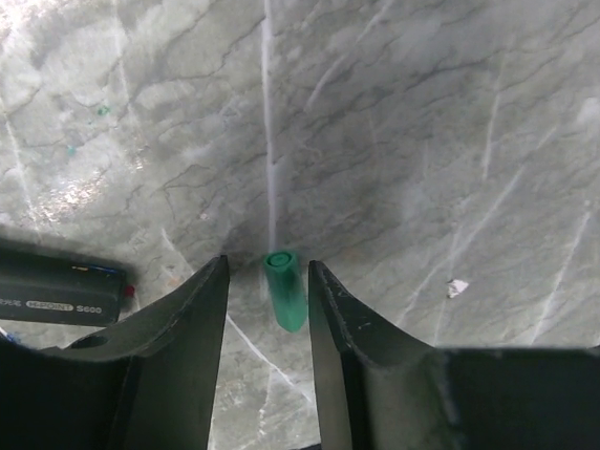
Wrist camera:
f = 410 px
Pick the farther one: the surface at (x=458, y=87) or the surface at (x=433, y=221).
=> the surface at (x=433, y=221)
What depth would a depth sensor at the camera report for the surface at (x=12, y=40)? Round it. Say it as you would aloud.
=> eleven centimetres
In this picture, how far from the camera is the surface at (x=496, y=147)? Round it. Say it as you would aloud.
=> fourteen centimetres
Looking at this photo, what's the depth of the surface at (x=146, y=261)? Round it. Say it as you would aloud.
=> fifteen centimetres
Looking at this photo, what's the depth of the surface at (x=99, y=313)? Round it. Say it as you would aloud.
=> fourteen centimetres
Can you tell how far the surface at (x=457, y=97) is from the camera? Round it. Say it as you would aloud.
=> thirteen centimetres
